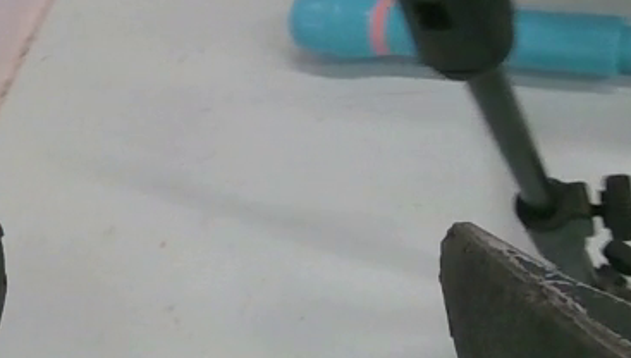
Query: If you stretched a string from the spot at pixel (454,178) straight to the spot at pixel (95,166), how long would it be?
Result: Between the spot at pixel (454,178) and the spot at pixel (95,166), the distance is 28.6 centimeters.
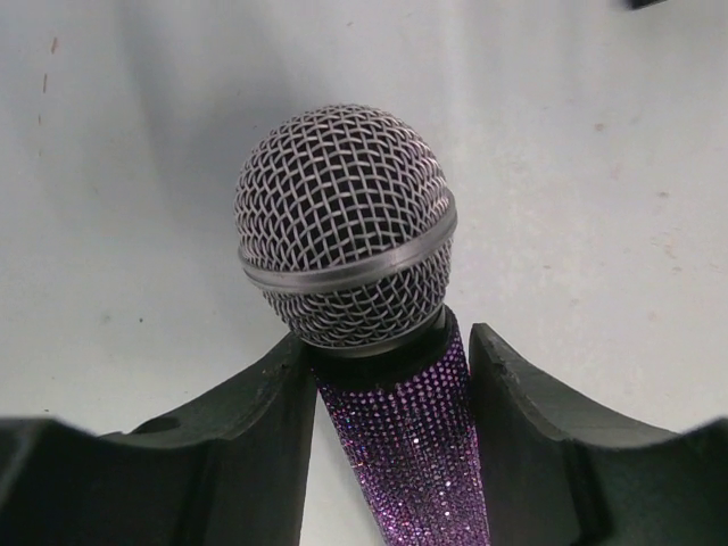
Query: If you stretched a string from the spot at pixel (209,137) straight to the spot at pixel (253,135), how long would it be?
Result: Between the spot at pixel (209,137) and the spot at pixel (253,135), the distance is 1.3 centimeters.
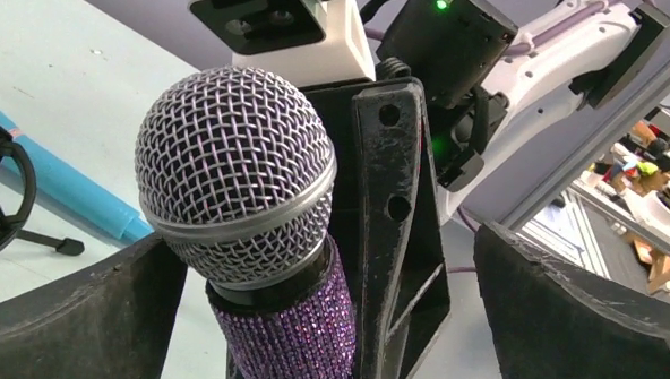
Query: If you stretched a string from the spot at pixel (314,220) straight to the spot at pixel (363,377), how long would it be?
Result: Between the spot at pixel (314,220) and the spot at pixel (363,377), the distance is 6.1 centimeters.
